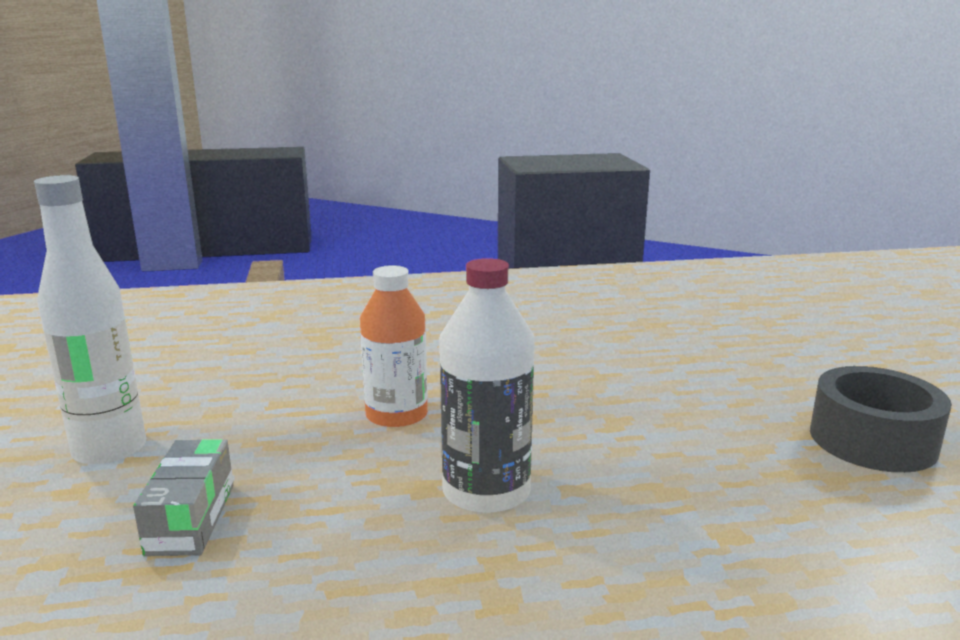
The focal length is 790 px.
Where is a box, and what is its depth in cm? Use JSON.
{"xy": [184, 498], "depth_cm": 53.8}
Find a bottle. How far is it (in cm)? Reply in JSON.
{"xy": [486, 395], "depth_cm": 55.9}
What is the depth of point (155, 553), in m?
0.547
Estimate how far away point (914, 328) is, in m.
0.934
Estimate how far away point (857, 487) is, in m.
0.627
